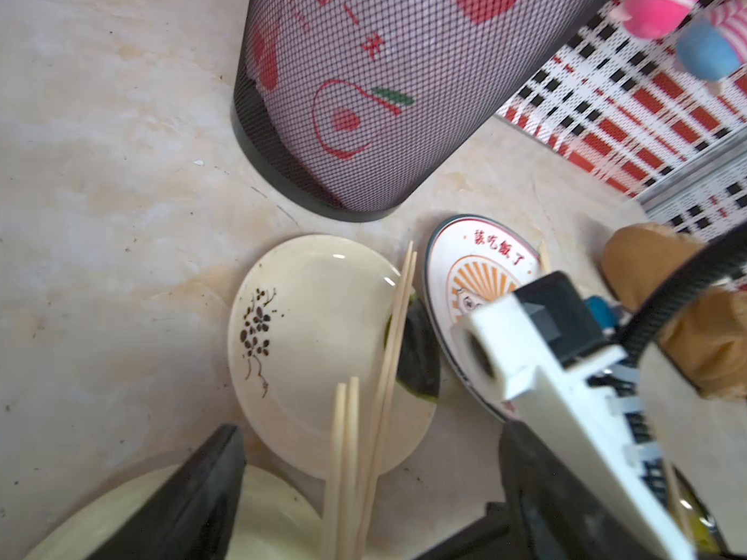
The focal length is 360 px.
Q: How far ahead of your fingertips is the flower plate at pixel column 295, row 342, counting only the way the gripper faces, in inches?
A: Estimated 5 inches.
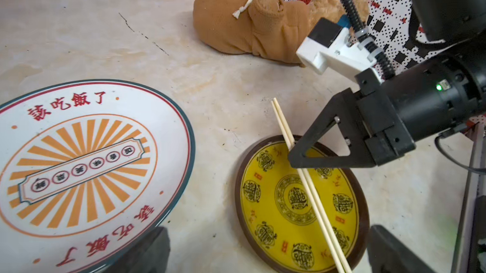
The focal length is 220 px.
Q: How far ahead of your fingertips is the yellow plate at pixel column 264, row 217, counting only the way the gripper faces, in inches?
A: Estimated 4 inches.
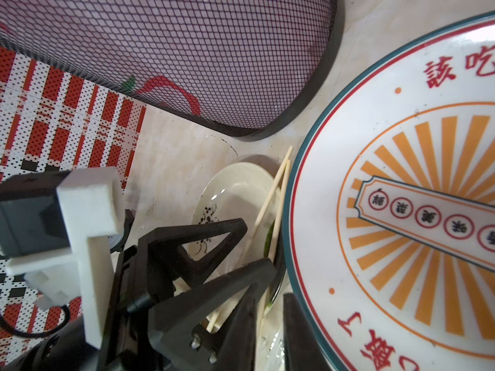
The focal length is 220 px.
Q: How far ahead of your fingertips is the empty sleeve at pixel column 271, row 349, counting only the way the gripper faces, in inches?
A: Estimated 2 inches.
